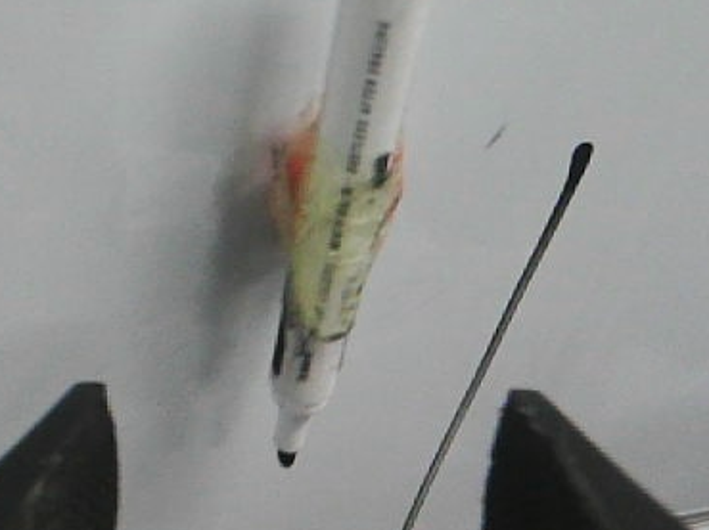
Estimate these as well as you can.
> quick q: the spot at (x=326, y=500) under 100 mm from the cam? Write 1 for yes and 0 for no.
0
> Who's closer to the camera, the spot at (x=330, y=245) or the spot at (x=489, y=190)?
The spot at (x=330, y=245)
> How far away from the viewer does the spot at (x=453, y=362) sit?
259 mm
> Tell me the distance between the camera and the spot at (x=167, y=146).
176 mm
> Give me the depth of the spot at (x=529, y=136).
218 mm
